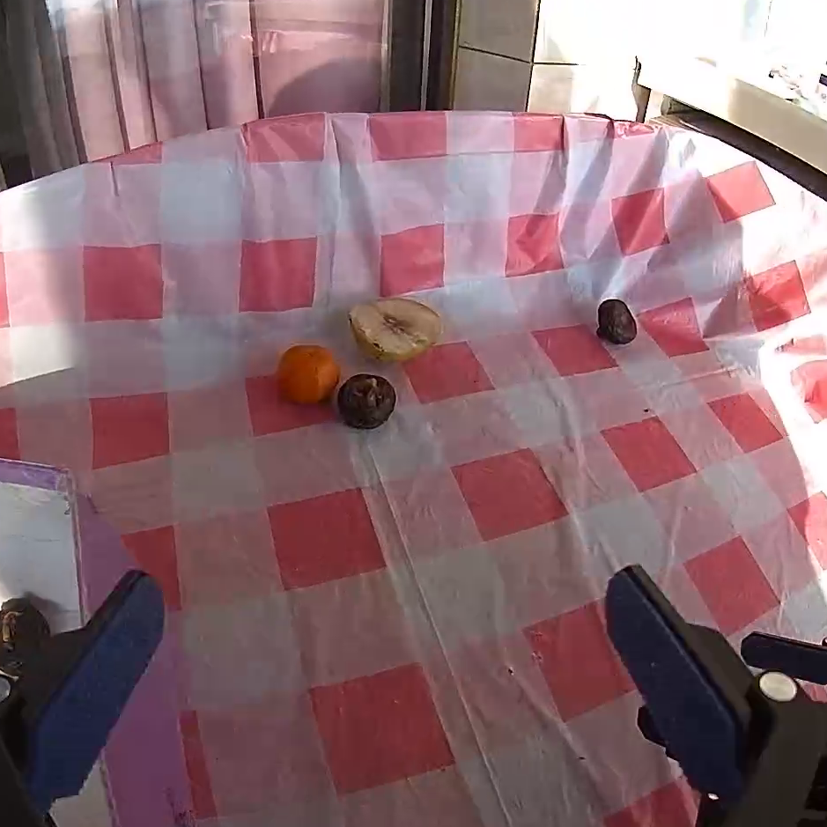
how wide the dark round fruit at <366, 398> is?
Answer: 38 millimetres
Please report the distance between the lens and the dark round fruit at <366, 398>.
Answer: 344 millimetres
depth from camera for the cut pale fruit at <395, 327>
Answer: 383 millimetres
